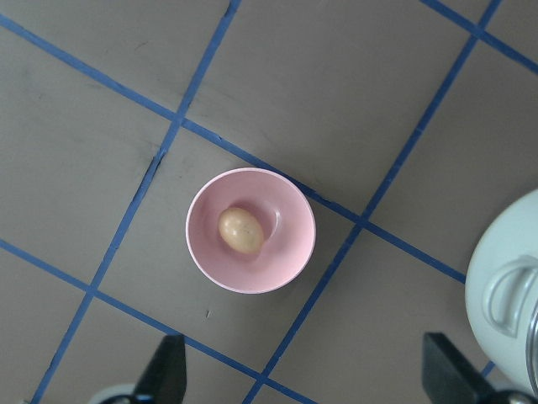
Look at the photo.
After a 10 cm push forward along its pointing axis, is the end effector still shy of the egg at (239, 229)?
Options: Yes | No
Yes
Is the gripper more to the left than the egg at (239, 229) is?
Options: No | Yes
No
